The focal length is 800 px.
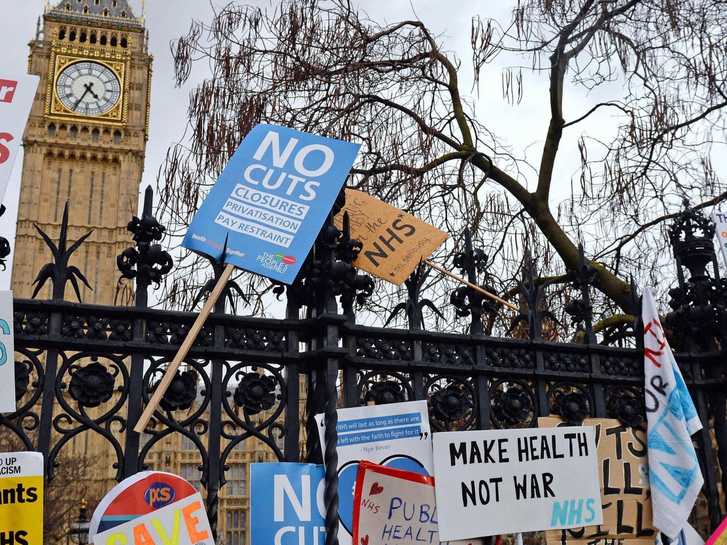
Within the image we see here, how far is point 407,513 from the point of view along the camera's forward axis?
4.05 metres

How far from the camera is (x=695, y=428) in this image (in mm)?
4802

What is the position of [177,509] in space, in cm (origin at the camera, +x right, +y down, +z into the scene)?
(-84, 107, 361)

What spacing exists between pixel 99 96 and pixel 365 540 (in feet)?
215

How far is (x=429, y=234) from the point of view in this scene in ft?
15.2

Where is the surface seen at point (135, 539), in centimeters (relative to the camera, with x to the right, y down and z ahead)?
(-101, 118, 352)

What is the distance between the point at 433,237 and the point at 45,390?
7.35 ft

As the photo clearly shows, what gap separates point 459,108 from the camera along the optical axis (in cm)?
925

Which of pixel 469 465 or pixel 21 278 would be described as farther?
pixel 21 278

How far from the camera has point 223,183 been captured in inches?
173

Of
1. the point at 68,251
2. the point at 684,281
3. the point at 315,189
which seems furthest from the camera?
the point at 684,281

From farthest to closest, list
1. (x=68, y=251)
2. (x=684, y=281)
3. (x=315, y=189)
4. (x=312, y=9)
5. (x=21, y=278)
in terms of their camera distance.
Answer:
(x=21, y=278) > (x=312, y=9) > (x=684, y=281) > (x=315, y=189) > (x=68, y=251)

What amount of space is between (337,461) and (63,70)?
6531cm

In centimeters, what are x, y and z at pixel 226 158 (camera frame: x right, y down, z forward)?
(-132, -110, 766)

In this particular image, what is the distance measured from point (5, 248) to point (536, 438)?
2.92 meters

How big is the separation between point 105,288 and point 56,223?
6.24 m

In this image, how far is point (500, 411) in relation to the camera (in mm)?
4647

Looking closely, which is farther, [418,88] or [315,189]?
[418,88]

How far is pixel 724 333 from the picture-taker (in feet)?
17.0

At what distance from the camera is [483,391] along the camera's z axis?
14.6 ft

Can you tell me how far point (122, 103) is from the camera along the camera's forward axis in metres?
64.2

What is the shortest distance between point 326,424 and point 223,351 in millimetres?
623

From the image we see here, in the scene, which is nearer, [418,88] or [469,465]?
[469,465]
